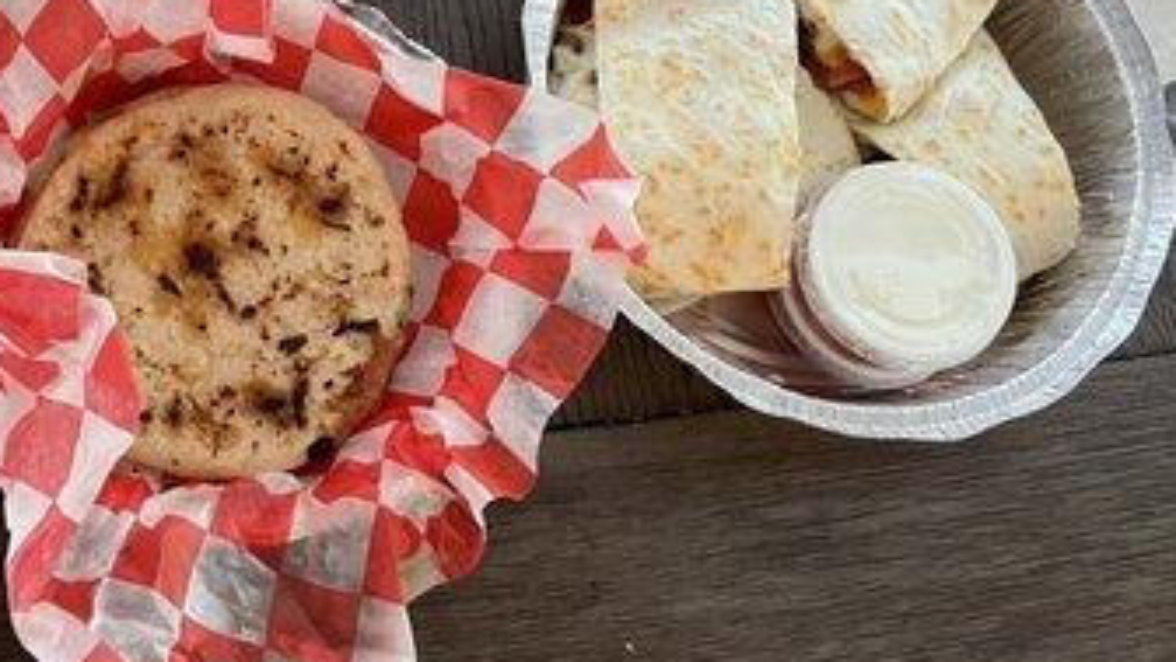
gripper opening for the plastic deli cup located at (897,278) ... 0.06 metres
